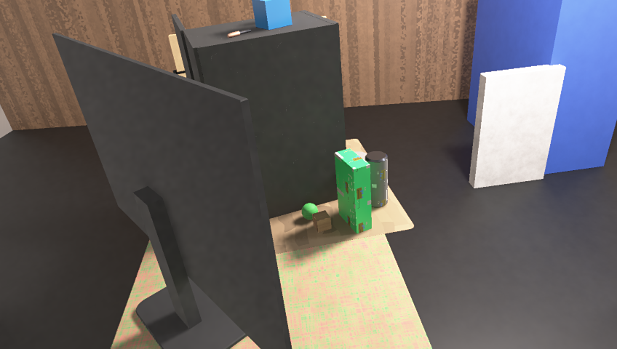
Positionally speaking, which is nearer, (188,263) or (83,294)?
(188,263)

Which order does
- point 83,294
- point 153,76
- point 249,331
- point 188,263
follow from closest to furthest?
1. point 153,76
2. point 249,331
3. point 188,263
4. point 83,294

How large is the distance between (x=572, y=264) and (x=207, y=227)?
1.831 metres

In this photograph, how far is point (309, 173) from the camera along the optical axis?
103.9 centimetres

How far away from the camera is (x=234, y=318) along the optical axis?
2.053 ft

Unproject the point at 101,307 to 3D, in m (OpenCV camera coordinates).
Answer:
(-0.914, 0.586, 1.890)

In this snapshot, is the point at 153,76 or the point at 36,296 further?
the point at 36,296

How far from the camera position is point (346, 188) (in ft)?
3.131

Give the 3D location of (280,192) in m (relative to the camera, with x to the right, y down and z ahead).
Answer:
(-0.068, 0.043, 1.035)

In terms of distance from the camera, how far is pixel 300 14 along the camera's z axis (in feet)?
3.406

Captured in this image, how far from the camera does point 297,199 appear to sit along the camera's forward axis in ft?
3.485

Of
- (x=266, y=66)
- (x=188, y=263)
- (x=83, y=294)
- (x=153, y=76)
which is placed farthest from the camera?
(x=83, y=294)

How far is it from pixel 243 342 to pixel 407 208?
66.70 inches

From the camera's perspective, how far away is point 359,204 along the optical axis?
938mm

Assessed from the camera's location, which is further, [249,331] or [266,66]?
[266,66]

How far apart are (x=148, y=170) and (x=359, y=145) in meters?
0.818

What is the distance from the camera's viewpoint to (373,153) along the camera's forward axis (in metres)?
1.020

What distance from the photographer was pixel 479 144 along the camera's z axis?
2.268 m

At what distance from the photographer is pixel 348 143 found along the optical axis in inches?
54.29

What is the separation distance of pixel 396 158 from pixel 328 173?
71.84 inches

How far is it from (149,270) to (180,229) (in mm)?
349

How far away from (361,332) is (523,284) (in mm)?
1312

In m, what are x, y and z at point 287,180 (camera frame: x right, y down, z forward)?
(-0.050, 0.015, 1.027)
